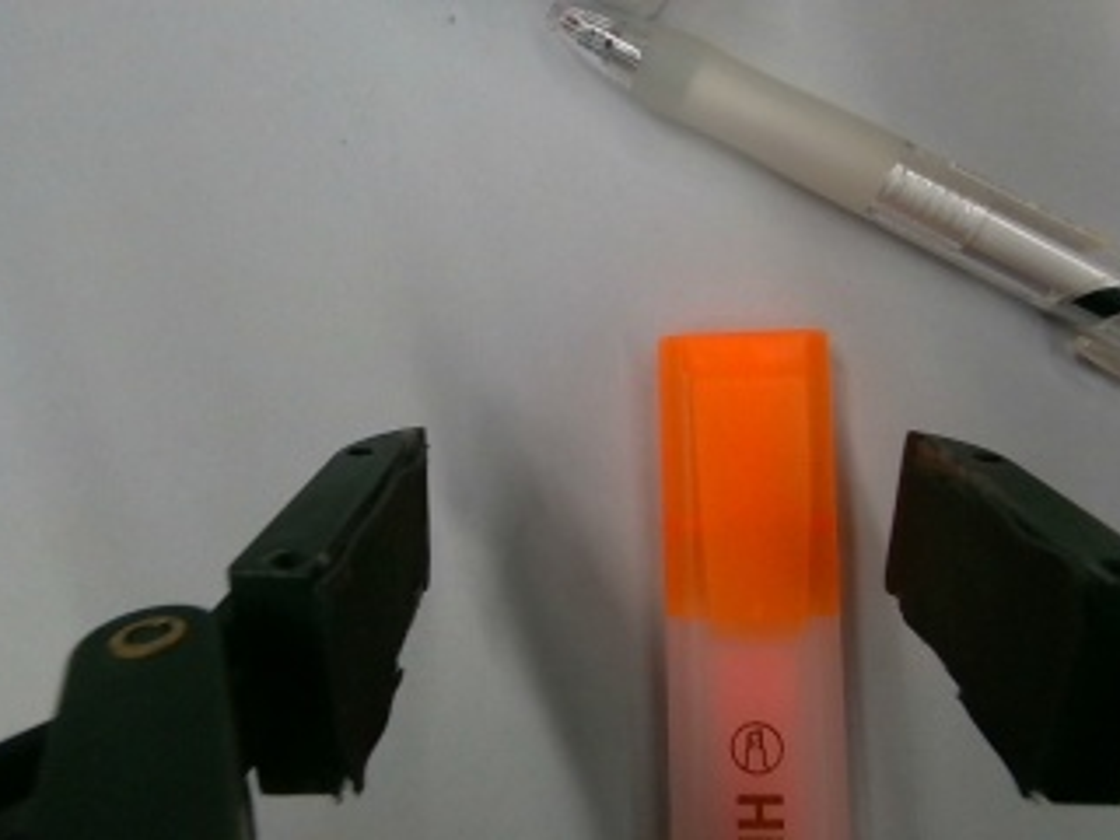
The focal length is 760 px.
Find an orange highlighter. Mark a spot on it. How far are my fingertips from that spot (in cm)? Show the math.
Where the fingertips would meet: at (643, 464), depth ≈ 11.2 cm
Orange highlighter: at (757, 719), depth ≈ 10.0 cm
Forward = object depth - fingertip depth = 10.0 - 11.2 = -1.2 cm
Right of the fingertips ≈ 1.4 cm
Down from the fingertips ≈ 3.3 cm
Distance = sqrt(forward^2 + right^2 + down^2) = sqrt((-1.2)^2 + 1.4^2 + 3.3^2) = 3.8 cm
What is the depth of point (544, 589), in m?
0.11
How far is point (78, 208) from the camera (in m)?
0.12
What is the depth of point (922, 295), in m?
0.11
